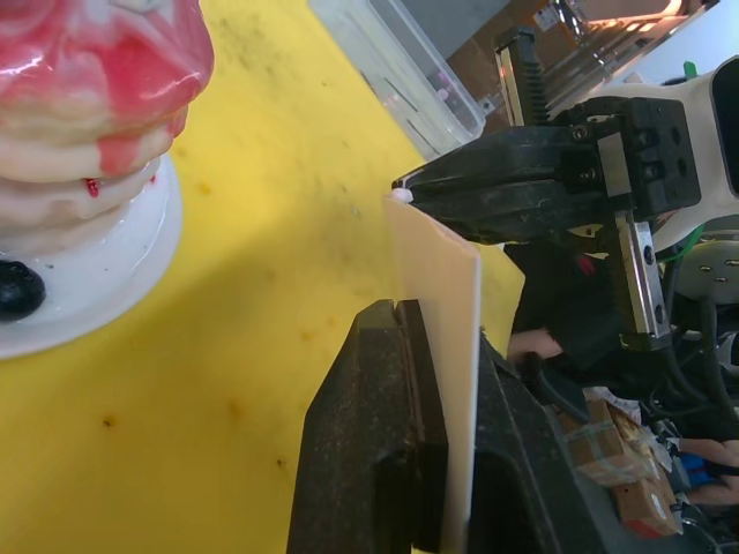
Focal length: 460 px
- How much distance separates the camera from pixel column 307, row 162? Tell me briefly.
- The distance from the camera to pixel column 307, row 162 is 0.232 m.
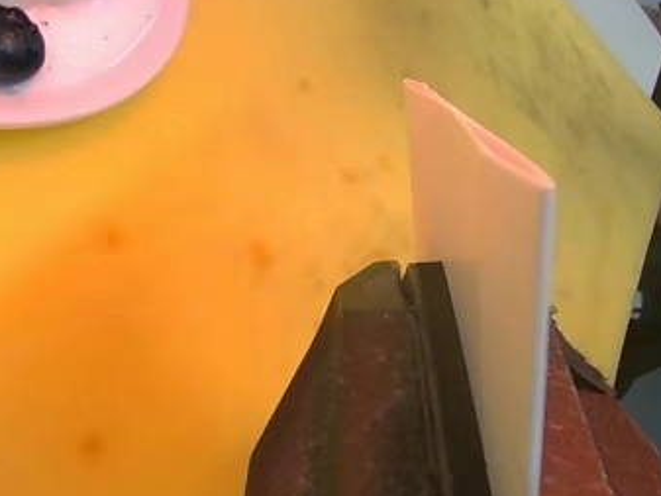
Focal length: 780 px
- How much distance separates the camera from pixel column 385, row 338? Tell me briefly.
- The distance from the camera to pixel column 385, row 338 is 0.072 m.
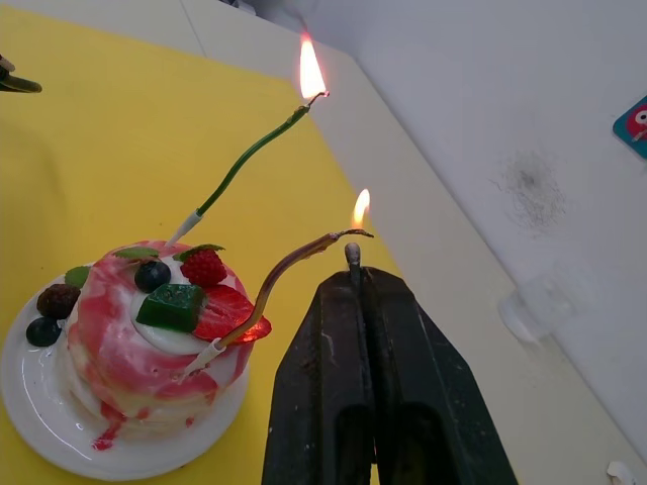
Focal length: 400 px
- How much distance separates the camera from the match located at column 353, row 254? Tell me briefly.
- The distance from the camera to the match located at column 353, row 254 is 0.100 m.
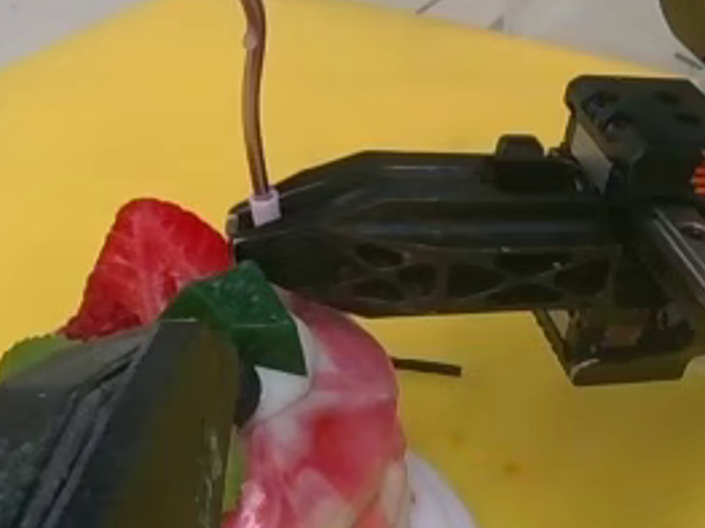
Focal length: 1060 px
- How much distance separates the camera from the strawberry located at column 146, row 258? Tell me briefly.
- The distance from the camera to the strawberry located at column 146, row 258 is 0.179 m.
